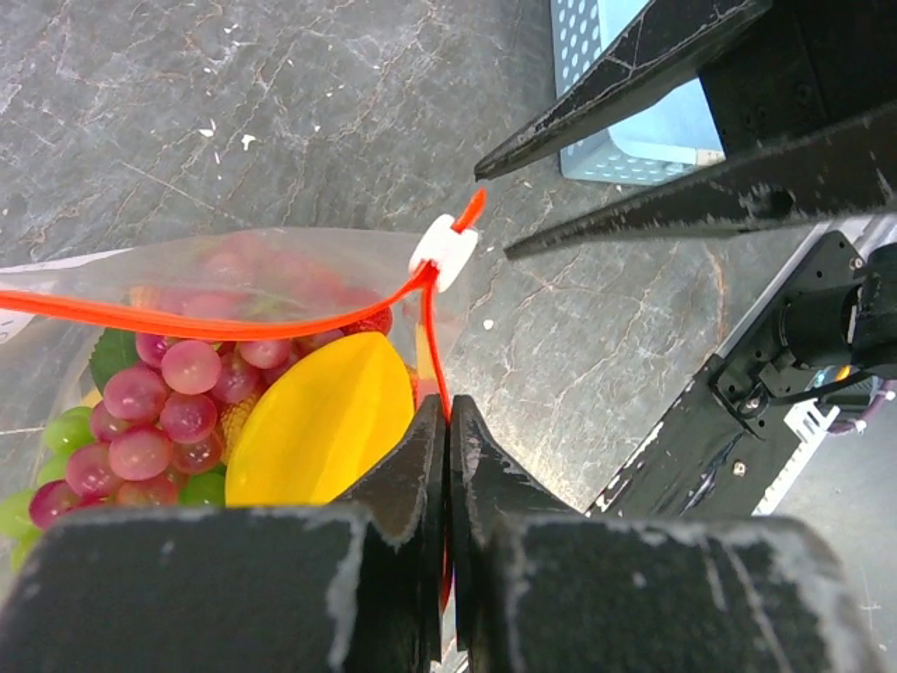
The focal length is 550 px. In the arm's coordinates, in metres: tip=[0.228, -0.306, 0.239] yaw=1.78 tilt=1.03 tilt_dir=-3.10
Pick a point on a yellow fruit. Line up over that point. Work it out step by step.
Yellow fruit: pixel (334, 414)
Spot straight below the gripper: (363, 407)
Offset right in the image ≈ -0.028 m
Offset up in the image ≈ -0.002 m
Image right, in the arm's axes = (cos(yaw), sin(yaw)) = (cos(1.78), sin(1.78)) = (-0.208, 0.978)
Image up, in the arm's axes = (-sin(yaw), cos(yaw)) = (-0.978, -0.208)
Move = offset right * image right + offset up * image up = -0.028 * (-0.208, 0.978) + (-0.002) * (-0.978, -0.208) = (0.008, -0.027) m
Target = tip + move = (0.228, -0.306) + (0.008, -0.027) = (0.236, -0.333) m
Length of the move = sqrt(0.008^2 + (-0.027)^2) = 0.028 m
Lined up before moving (within 0.02 m)? 0.028 >= 0.02, so no
